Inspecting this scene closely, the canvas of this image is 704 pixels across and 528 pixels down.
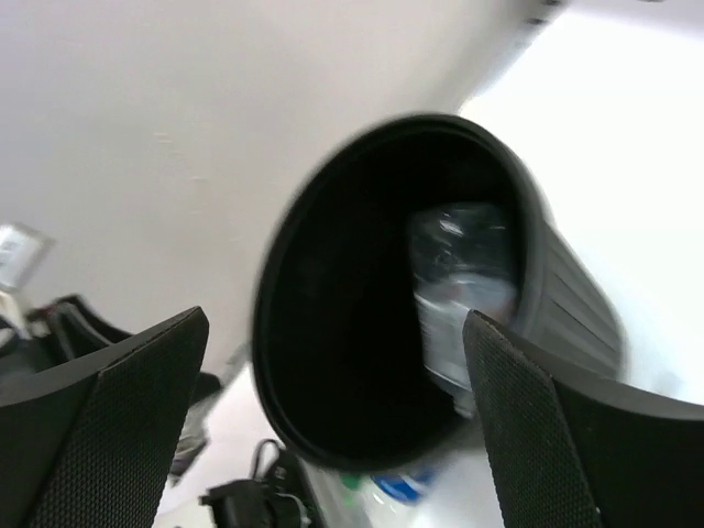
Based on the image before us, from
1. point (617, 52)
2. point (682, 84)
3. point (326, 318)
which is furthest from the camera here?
point (617, 52)

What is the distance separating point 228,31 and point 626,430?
21.82 inches

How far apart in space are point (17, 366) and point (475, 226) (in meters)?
0.33

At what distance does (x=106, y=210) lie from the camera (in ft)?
1.82

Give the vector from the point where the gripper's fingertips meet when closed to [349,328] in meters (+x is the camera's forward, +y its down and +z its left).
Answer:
(0.259, 0.038, -0.003)

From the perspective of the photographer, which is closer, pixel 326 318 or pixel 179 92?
pixel 326 318

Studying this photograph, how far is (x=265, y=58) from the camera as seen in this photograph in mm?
527

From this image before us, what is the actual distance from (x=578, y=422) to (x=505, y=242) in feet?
0.88

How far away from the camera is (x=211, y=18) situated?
1.563 feet

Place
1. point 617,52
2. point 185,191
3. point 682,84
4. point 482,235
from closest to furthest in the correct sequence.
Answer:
point 482,235 → point 682,84 → point 617,52 → point 185,191

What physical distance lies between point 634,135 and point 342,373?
393 mm

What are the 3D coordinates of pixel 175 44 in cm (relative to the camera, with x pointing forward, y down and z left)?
(47.7, -25.3, 19.8)

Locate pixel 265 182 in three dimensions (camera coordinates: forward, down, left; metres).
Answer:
(0.630, -0.130, 0.127)

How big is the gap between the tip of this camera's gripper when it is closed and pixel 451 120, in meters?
0.17

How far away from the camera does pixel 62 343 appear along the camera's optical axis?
0.26 meters

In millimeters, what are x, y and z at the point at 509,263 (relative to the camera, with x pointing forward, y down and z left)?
(327, -6, -120)

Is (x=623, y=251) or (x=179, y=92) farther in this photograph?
(x=179, y=92)

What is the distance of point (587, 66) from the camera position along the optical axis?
51.3 cm

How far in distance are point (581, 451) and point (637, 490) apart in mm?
13

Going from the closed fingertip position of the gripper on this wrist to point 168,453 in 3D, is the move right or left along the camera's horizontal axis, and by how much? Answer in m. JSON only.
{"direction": "left", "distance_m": 0.046}

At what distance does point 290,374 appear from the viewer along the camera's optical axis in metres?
0.34

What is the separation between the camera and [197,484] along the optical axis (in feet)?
2.65

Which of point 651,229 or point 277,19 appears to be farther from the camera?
point 277,19

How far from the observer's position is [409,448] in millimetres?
221

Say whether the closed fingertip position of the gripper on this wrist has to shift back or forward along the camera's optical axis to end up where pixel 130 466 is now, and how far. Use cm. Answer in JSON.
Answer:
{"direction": "back", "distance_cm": 4.9}

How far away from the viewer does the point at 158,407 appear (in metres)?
0.11

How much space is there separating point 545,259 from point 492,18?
22.52 inches
